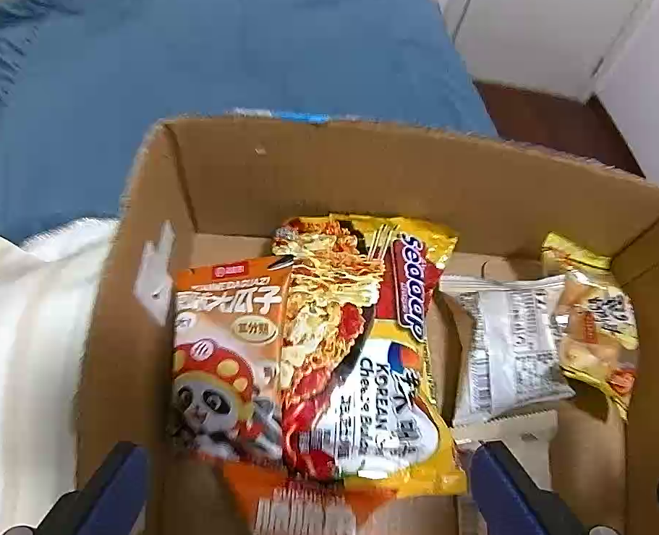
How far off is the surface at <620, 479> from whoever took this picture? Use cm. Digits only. 19.7
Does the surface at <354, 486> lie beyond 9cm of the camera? yes
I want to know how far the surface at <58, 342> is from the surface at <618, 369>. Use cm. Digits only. 31.0
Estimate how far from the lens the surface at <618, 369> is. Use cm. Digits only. 20.2
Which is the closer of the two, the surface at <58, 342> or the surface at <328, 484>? surface at <328, 484>
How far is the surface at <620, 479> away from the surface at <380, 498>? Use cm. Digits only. 15.0
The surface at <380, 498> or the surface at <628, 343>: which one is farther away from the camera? surface at <628, 343>
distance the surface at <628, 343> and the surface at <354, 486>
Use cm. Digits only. 16.9
